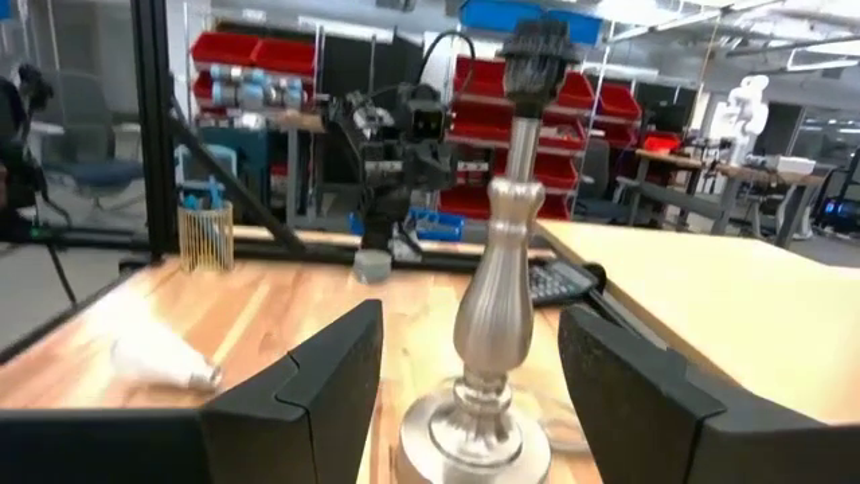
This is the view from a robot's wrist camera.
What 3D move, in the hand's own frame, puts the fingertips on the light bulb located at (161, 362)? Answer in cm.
27.3 centimeters left / 19.8 centimeters down / 25.4 centimeters forward
